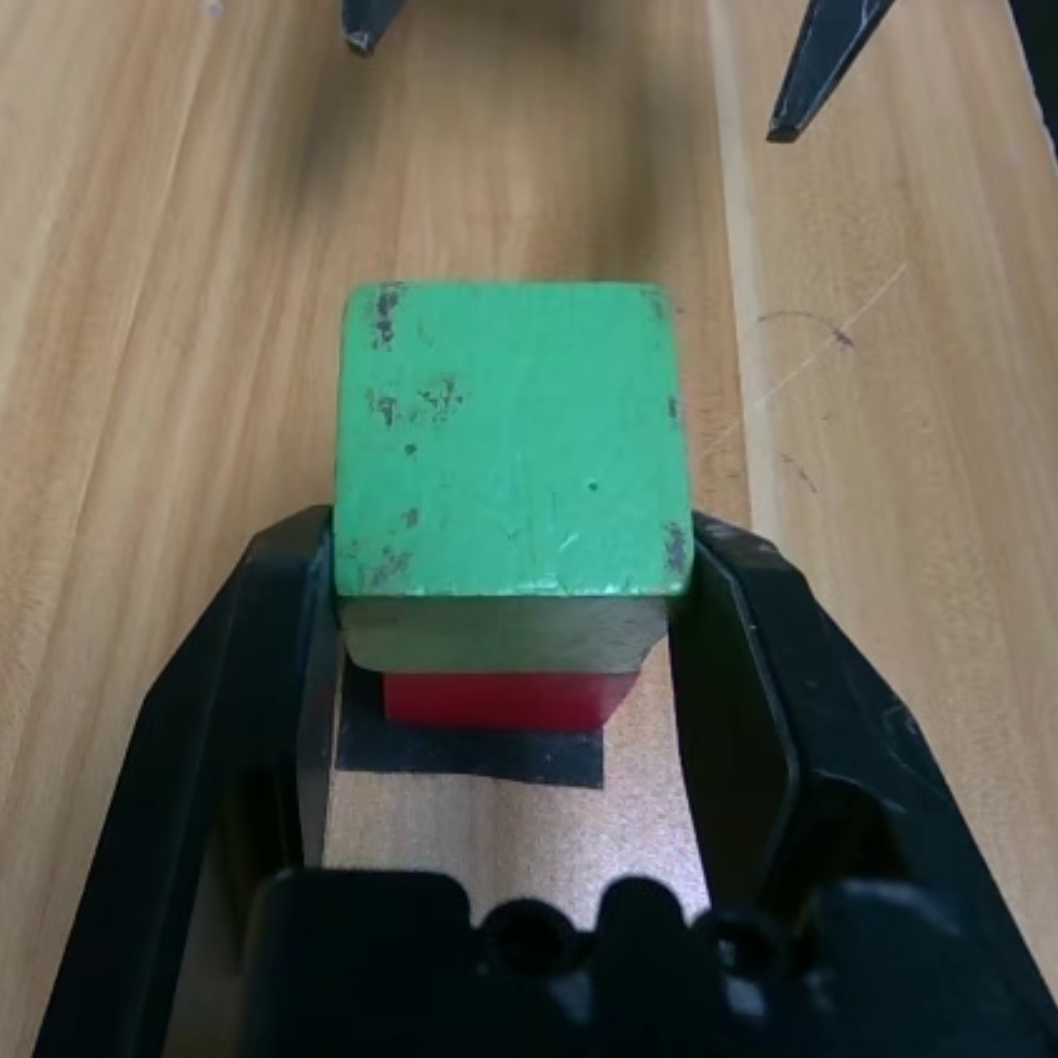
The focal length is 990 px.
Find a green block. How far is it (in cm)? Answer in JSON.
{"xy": [511, 468], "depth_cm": 11.0}
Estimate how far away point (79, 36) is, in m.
0.28
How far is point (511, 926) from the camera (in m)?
0.06
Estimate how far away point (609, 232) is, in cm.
24.8
